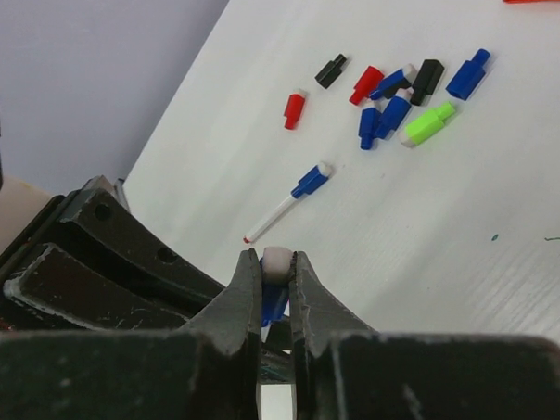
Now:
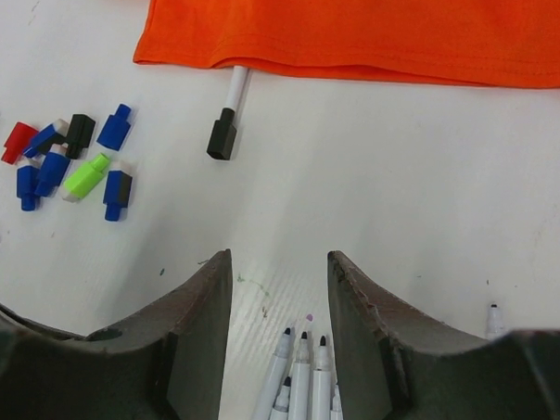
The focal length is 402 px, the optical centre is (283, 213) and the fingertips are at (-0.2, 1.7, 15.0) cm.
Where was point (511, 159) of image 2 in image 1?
out of view
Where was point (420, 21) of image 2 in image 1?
out of view
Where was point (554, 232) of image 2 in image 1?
out of view
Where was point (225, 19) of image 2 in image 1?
out of view
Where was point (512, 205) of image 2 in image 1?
out of view
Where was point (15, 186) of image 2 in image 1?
[358, 126]
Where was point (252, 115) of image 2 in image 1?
out of view
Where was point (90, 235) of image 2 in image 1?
[419, 182]
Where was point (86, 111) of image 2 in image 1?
[438, 57]
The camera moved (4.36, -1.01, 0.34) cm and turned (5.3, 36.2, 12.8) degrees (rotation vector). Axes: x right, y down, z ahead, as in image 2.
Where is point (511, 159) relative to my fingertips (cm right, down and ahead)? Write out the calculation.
Same point in image 1: out of view, so can't triangulate
Depth ≈ 21.6 cm
Right of the camera = (x − centre x) × depth / focal length = (511 − 283) × 21.6 / 402 = 12.3 cm
Down from the camera = (y − centre y) × depth / focal length = (159 − 213) × 21.6 / 402 = -2.9 cm
Offset = (right, down, depth) − fingertips = (12.3, -2.9, 21.6) − (-0.2, 1.7, 15.0) = (12.5, -4.6, 6.6) cm
Between the fingers? no
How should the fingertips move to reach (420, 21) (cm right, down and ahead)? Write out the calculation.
Same point in image 1: out of view, so can't triangulate
Depth ≈ 24.1 cm
Right of the camera = (x − centre x) × depth / focal length = (420 − 283) × 24.1 / 402 = 8.2 cm
Down from the camera = (y − centre y) × depth / focal length = (21 − 213) × 24.1 / 402 = -11.5 cm
Offset = (right, down, depth) − fingertips = (8.2, -11.5, 24.1) − (-0.2, 1.7, 15.0) = (8.4, -13.2, 9.1) cm
Between the fingers? no
